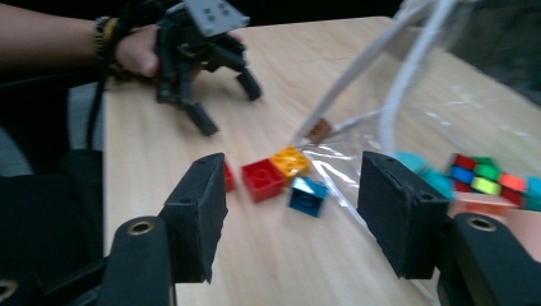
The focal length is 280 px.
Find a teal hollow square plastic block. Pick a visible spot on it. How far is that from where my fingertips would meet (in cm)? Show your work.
Where the fingertips would meet: pixel (292, 169), depth: about 11.2 cm
Teal hollow square plastic block: pixel (309, 190), depth: about 24.0 cm
Ahead = object depth - fingertip depth = 24.0 - 11.2 = 12.8 cm
Right of the fingertips: about 2.5 cm
Down from the fingertips: about 2.6 cm
Distance = sqrt(ahead^2 + right^2 + down^2) = sqrt(12.8^2 + 2.5^2 + 2.6^2) = 13.3 cm
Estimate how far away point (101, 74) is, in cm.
35.6
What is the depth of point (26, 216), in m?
0.244
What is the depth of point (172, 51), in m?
0.293
